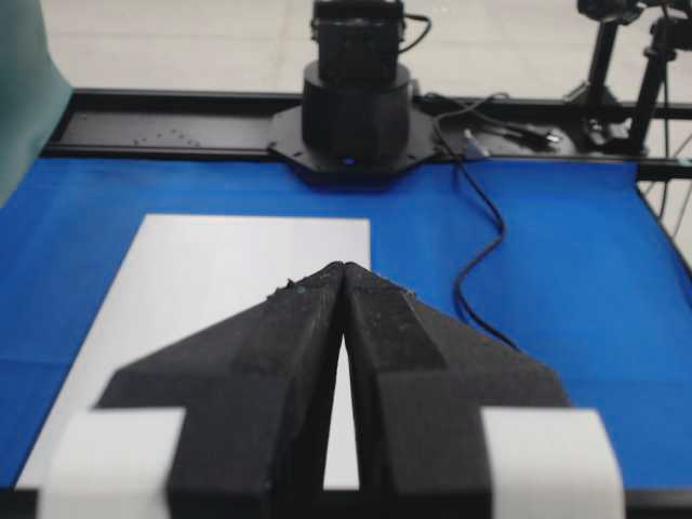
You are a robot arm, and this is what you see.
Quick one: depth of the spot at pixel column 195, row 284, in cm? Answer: The depth is 43.6 centimeters.
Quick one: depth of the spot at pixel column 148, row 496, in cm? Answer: The depth is 6.1 centimeters.
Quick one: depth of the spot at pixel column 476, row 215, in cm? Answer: The depth is 52.1 centimeters.
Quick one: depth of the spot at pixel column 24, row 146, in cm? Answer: The depth is 55.2 centimeters.
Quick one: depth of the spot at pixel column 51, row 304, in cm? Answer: The depth is 41.8 centimeters.
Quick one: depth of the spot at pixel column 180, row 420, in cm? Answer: The depth is 6.6 centimeters.
